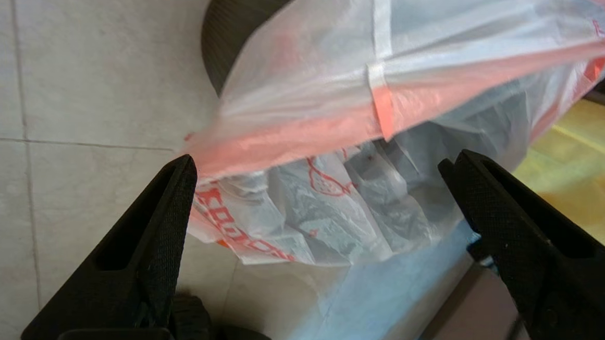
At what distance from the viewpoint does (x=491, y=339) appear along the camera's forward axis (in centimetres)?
109.6

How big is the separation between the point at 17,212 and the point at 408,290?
0.965m

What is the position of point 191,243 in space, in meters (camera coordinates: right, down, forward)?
(-0.196, 0.130, 0.584)

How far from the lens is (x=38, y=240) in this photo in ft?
1.468

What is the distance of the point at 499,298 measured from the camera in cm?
107.4

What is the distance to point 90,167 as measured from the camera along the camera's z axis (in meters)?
0.426

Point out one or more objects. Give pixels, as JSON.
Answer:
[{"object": "new bag", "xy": [383, 91]}]

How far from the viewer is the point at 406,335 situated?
121.0cm

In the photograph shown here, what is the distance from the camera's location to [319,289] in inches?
31.93

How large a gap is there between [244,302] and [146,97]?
0.470 m

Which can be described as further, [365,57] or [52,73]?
[52,73]

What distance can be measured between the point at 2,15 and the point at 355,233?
0.390 m

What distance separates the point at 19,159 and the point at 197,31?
25.8 centimetres

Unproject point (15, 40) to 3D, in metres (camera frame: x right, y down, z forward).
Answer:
(-0.287, -0.129, 0.335)

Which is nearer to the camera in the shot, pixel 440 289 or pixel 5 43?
pixel 5 43

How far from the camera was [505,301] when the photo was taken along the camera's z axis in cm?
106.4

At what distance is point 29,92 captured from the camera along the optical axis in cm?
36.1

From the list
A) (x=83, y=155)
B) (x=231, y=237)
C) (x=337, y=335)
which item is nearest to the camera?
(x=231, y=237)
